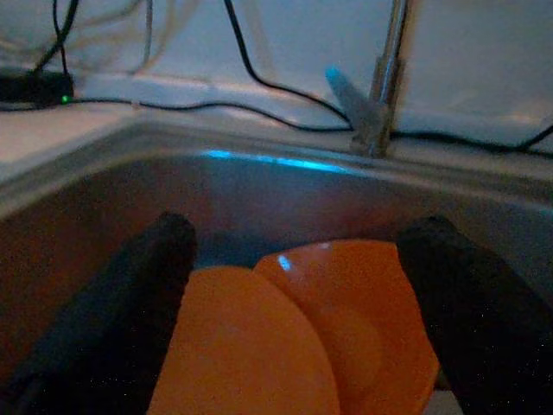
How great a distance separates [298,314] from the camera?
0.332 metres

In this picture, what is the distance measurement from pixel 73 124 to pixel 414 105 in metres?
0.386

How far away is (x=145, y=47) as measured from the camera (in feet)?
1.410

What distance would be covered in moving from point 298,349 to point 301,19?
0.327 m

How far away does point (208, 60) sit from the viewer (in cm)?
41.8

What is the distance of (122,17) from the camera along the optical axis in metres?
0.414

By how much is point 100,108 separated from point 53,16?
0.125 m

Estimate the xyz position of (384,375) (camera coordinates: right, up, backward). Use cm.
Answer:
(8.9, -14.2, -28.4)

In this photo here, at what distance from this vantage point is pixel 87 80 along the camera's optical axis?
0.468 metres

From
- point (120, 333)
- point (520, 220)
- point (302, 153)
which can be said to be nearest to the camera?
point (120, 333)

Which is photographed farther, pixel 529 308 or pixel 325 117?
pixel 325 117

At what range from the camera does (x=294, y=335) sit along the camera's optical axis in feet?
1.029

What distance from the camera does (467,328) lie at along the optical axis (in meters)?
0.069

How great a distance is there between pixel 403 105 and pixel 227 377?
32.7 centimetres

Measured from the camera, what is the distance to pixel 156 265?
7.4 centimetres

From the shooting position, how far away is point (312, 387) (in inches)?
10.72

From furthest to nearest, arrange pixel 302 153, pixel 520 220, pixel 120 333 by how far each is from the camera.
pixel 302 153 > pixel 520 220 > pixel 120 333

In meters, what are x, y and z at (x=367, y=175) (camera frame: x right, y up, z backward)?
(0.086, 0.027, -0.328)

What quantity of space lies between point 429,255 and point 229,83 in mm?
388

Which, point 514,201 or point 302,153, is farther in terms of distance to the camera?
point 302,153

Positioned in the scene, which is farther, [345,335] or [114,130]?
[114,130]

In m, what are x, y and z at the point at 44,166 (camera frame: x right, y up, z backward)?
(-0.204, 0.033, -0.301)

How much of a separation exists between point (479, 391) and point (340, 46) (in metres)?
0.360
